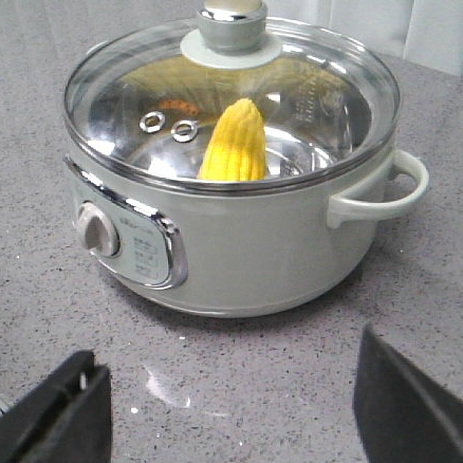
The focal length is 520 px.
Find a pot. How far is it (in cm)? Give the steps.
Position in the image: (217, 248)
Endpoints: (74, 215), (398, 105)
Apparent size = √((398 − 74)² + (215 − 105)²) = 342 px
True size ≈ 22.8 cm
Depth = focal length × true size / apparent size = 520 × 22.8 / 342 = 34.7 cm
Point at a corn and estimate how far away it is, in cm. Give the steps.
Position in the image: (236, 150)
Endpoints: (210, 139), (264, 139)
Apparent size = 264 − 210 = 54 px
True size ≈ 4.3 cm
Depth = focal length × true size / apparent size = 520 × 4.3 / 54 = 41.4 cm
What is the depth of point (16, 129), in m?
0.592
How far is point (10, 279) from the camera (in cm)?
43.0
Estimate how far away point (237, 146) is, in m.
0.399
